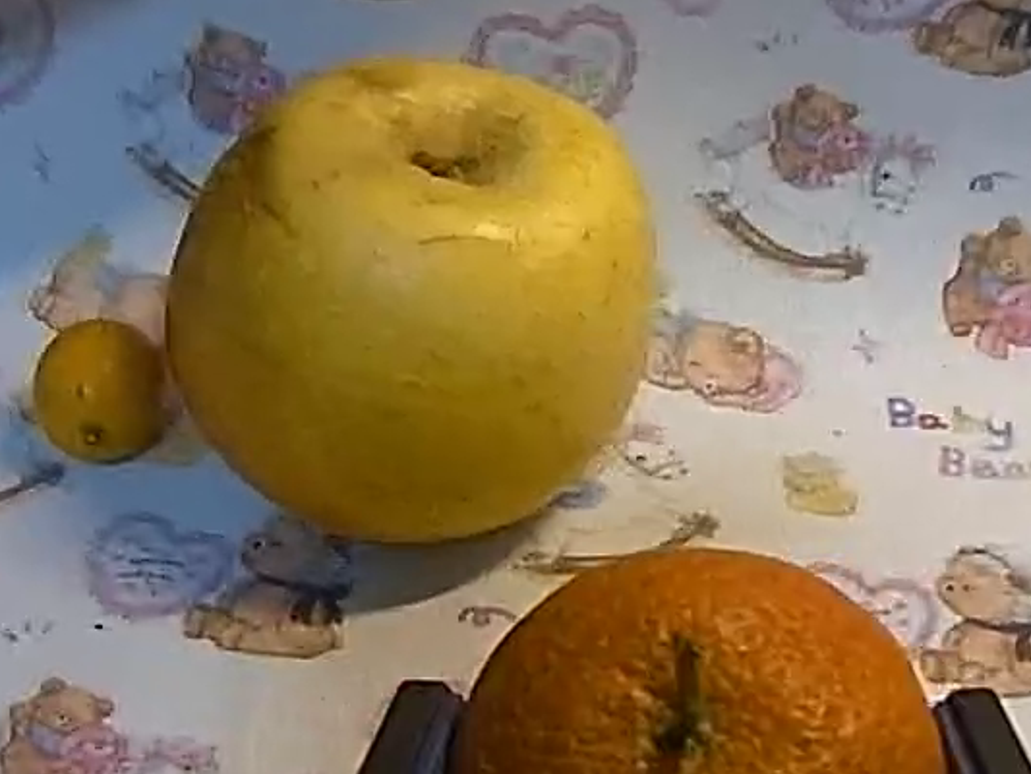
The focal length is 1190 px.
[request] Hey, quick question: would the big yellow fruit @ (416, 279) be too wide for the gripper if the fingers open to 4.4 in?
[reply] No.
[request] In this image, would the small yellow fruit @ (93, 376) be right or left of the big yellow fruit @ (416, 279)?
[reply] left
